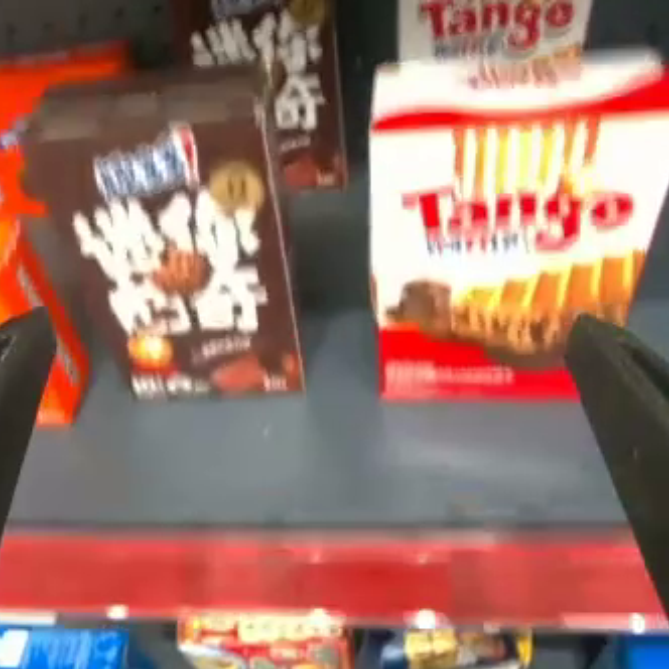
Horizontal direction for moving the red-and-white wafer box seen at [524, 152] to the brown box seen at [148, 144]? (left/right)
left

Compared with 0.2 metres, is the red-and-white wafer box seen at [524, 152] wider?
no

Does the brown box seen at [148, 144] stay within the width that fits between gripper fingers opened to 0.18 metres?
yes

